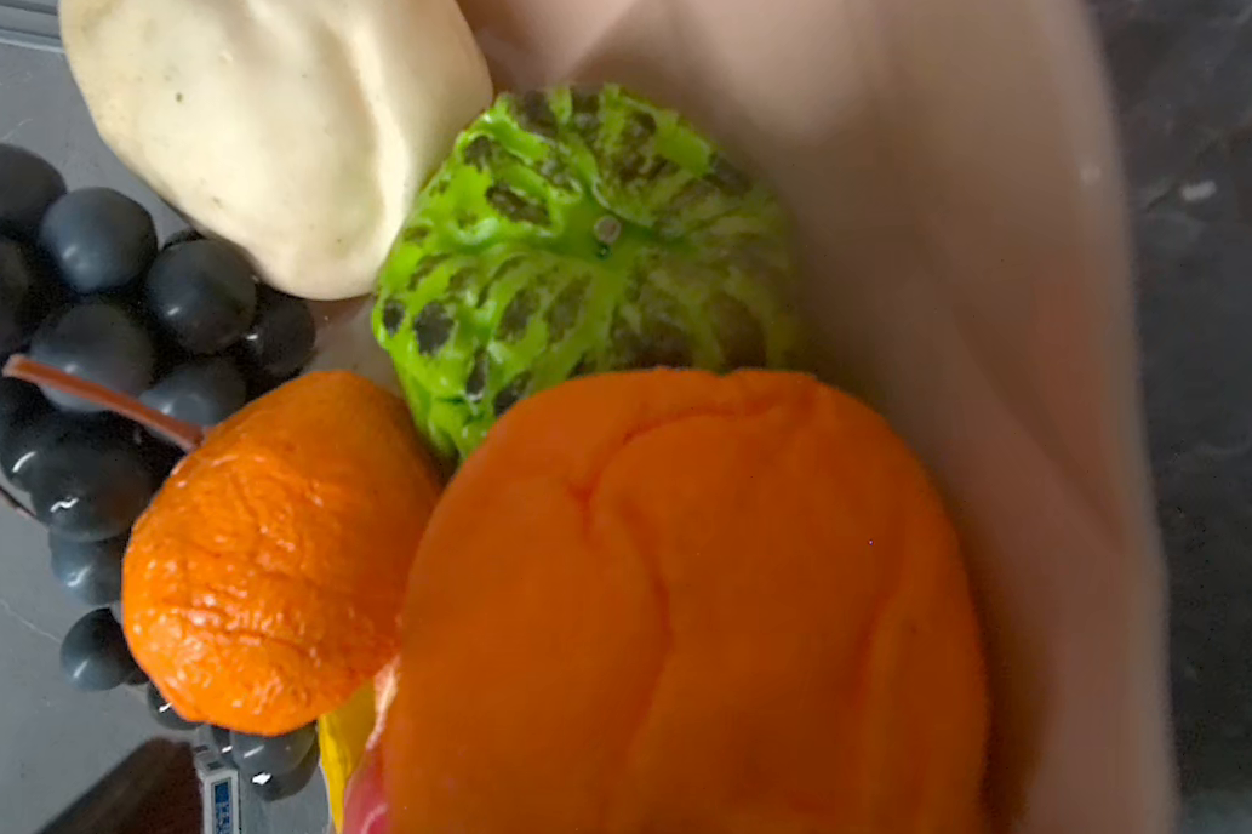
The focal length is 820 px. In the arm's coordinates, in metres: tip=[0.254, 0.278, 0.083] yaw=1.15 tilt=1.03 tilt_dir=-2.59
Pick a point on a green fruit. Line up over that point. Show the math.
Green fruit: at (565, 173)
Where the gripper would land: (927, 639)
Gap right in the picture ≈ -0.012 m
Gap up in the picture ≈ 0.069 m
Picture right, in the arm's axes = (cos(yaw), sin(yaw)) = (cos(1.15), sin(1.15)) = (0.408, 0.913)
Picture up, in the arm's axes = (-sin(yaw), cos(yaw)) = (-0.913, 0.408)
Move = gap right × picture right + gap up × picture up = -0.012 × (0.408, 0.913) + 0.069 × (-0.913, 0.408) = (-0.068, 0.017) m
Target = tip + move = (0.254, 0.278) + (-0.068, 0.017) = (0.186, 0.295) m
Distance to move = √((-0.068)² + 0.017²) = 0.070 m
Lined up already (within 0.02 m)? 0.070 ≥ 0.02, so no
